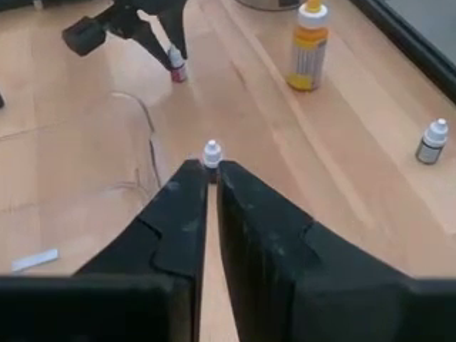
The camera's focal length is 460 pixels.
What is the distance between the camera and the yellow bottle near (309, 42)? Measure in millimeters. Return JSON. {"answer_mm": 457}
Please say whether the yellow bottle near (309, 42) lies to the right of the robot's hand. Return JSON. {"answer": true}
